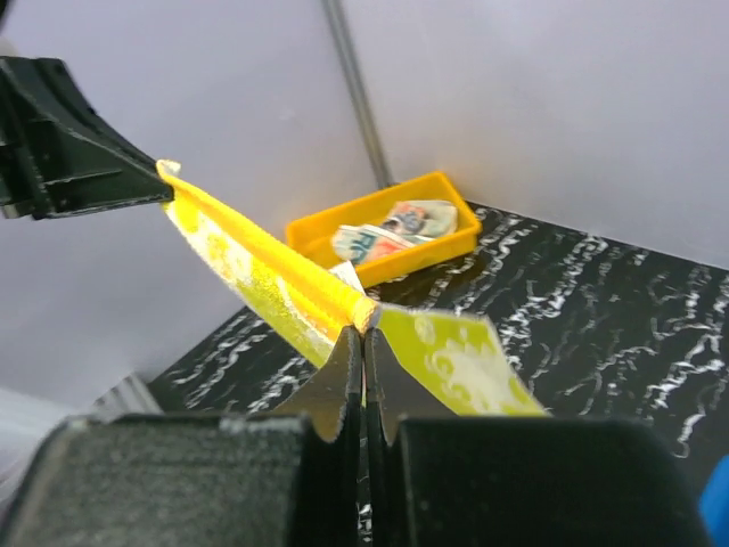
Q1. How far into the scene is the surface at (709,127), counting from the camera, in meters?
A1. I'd say 0.578 m.

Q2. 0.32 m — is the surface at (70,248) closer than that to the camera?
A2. No.

